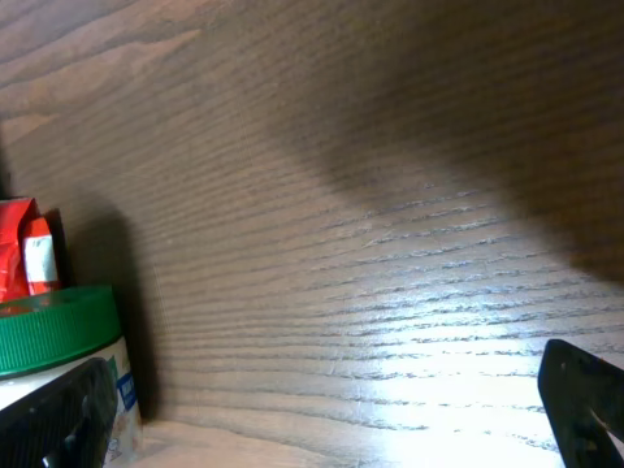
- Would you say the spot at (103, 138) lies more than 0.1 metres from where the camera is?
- Yes.
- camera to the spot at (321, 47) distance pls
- Close to 0.145 metres.
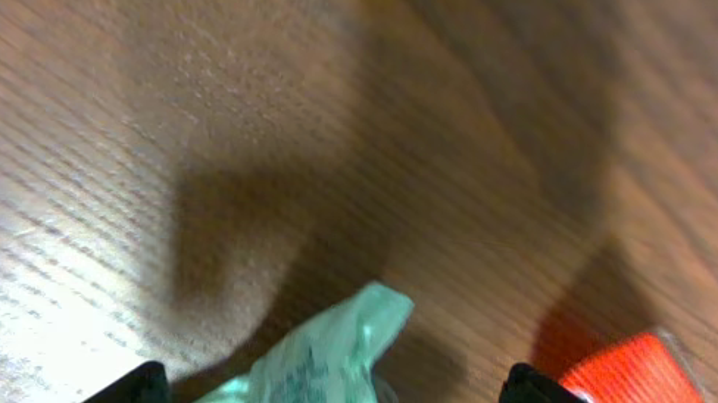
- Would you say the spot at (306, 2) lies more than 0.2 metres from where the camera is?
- No.
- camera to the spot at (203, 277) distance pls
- Close to 0.118 metres.
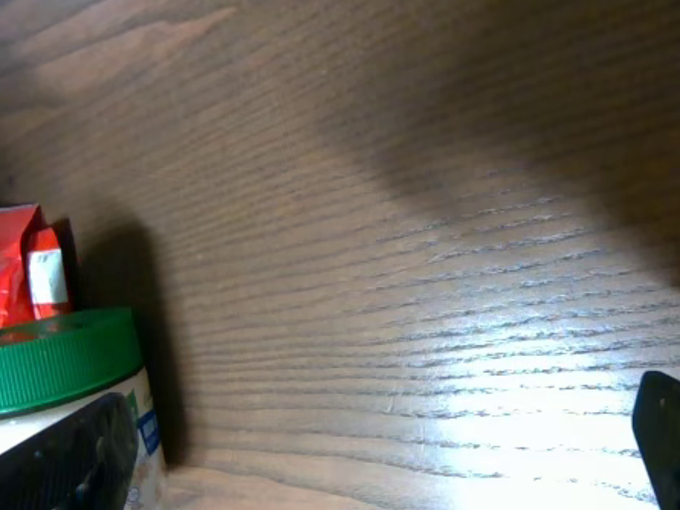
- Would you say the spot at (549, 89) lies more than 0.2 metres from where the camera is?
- No.
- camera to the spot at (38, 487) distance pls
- Close to 0.074 metres.
